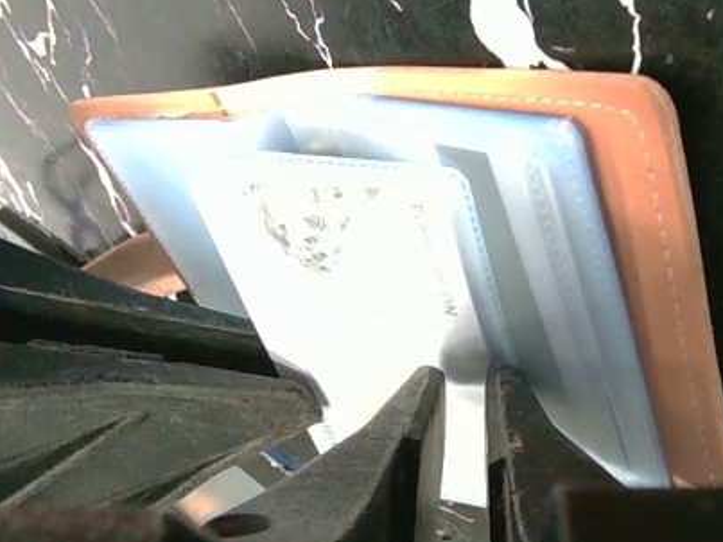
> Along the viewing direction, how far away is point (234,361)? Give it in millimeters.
182 mm
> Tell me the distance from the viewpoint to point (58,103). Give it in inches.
11.0 in
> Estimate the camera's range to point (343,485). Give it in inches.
3.4 in
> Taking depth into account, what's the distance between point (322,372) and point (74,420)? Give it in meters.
0.049 m
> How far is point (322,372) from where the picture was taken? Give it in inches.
6.8 in
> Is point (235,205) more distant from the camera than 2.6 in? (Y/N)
Y
